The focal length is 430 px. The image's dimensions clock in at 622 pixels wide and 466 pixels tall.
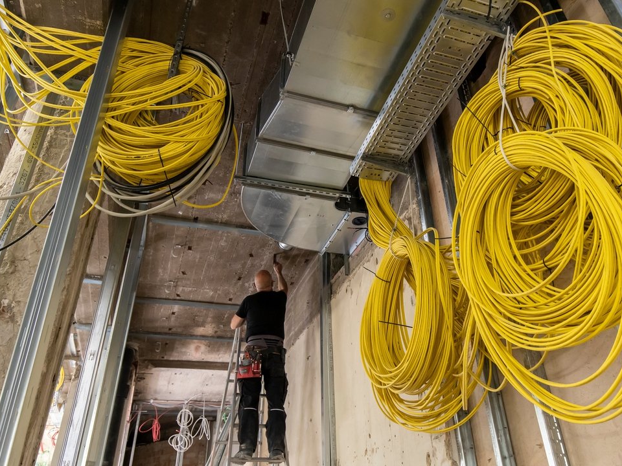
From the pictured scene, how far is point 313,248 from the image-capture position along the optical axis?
376 centimetres

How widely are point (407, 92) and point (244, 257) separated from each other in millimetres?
3093

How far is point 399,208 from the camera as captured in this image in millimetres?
2752

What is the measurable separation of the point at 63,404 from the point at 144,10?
806 centimetres

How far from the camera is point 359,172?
2418mm

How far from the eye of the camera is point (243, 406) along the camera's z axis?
3351mm

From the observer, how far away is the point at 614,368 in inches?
51.0

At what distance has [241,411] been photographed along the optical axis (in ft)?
10.9

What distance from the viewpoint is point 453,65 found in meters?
1.78

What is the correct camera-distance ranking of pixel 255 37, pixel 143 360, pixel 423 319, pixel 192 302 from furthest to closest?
1. pixel 143 360
2. pixel 192 302
3. pixel 255 37
4. pixel 423 319

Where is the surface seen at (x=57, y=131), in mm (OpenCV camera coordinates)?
(-1340, -540, 2362)

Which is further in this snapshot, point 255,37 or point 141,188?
point 255,37

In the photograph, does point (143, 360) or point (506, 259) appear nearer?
point (506, 259)

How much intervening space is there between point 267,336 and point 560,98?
2.83 meters

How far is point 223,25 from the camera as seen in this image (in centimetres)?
265

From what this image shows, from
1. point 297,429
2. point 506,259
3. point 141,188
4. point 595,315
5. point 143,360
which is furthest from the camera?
point 143,360

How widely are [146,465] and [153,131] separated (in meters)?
8.52

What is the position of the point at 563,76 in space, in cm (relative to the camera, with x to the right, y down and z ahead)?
(81, -50, 136)

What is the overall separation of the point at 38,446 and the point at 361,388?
1.74m

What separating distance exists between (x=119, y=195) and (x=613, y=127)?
2010 mm

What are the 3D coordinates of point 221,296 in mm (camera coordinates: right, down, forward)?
(-1074, 760, 5277)

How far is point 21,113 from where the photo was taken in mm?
2710
